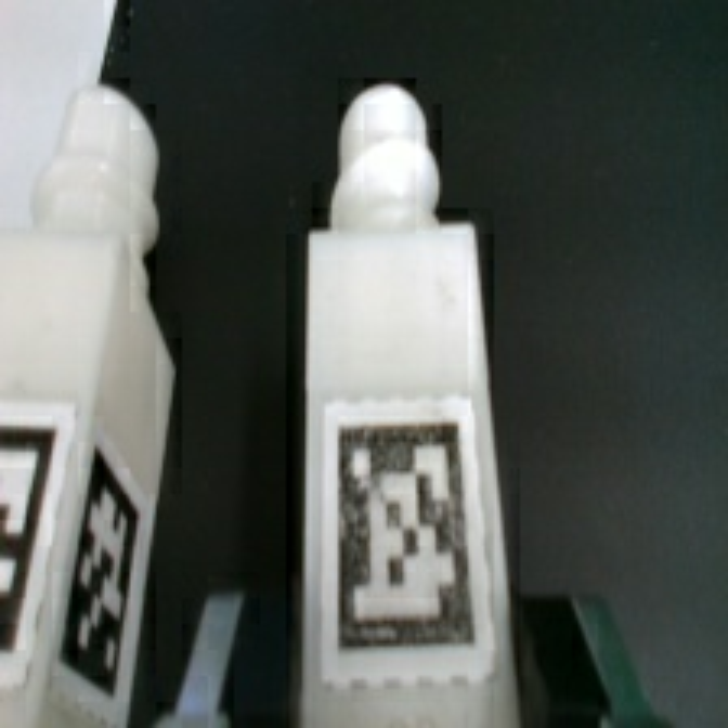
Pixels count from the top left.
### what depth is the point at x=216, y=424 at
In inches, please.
4.5

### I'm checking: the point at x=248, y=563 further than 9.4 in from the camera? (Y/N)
N

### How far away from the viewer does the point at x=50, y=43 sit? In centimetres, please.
14.6

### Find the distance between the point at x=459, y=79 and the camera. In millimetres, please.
146

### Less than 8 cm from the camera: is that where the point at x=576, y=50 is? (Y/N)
N

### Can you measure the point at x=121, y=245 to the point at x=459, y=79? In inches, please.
3.7

